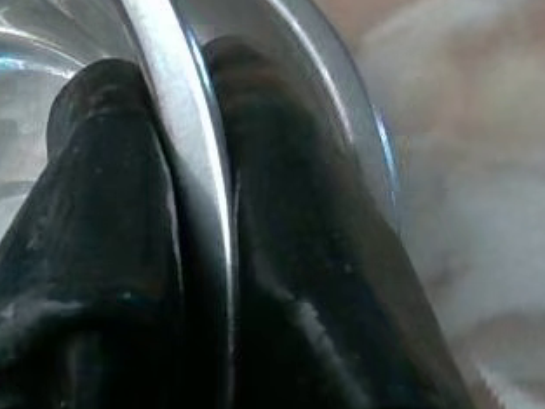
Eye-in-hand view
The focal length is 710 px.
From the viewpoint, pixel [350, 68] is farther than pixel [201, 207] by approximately 0.059 meters.
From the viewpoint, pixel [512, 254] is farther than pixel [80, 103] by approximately 0.066 meters.
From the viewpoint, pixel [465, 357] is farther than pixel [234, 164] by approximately 0.068 meters.
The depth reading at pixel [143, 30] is 0.070 meters.
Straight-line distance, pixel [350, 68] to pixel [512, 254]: 0.046 meters.
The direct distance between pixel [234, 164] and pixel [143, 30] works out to 0.017 meters.
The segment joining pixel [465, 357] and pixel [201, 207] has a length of 0.084 meters.
